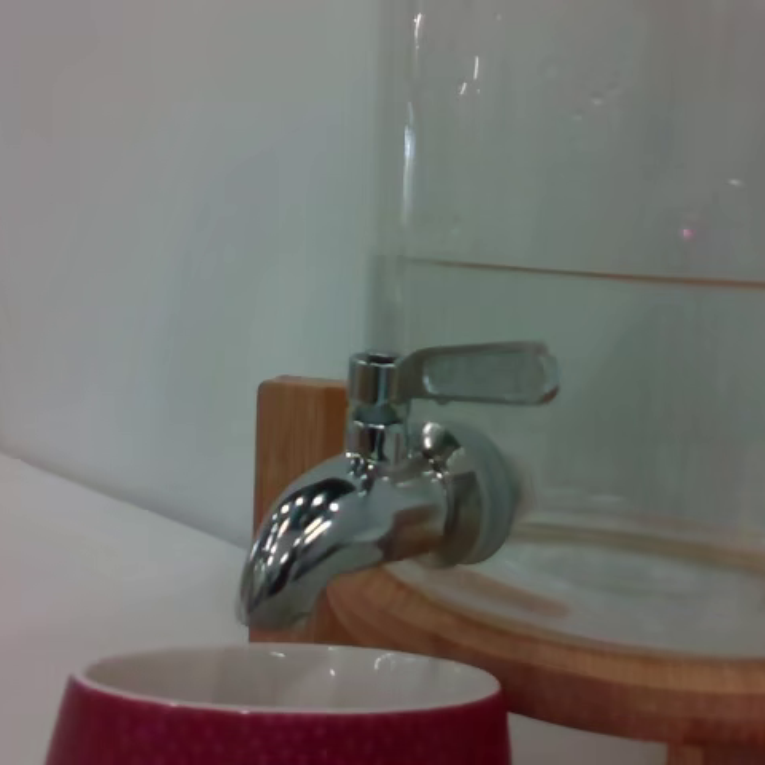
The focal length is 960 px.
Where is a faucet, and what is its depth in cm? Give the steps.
Location: (431, 493)
Edges: (340, 455), (503, 543)
Size in the image = √((503 - 340)² + (543 - 455)²) = 185 px
True size ≈ 4.1 cm
Distance = focal length · true size / size in the image = 960 · 4.1 / 185 = 21.3 cm
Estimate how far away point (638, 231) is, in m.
0.204
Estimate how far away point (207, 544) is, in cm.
59.7
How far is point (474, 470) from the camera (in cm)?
20.9
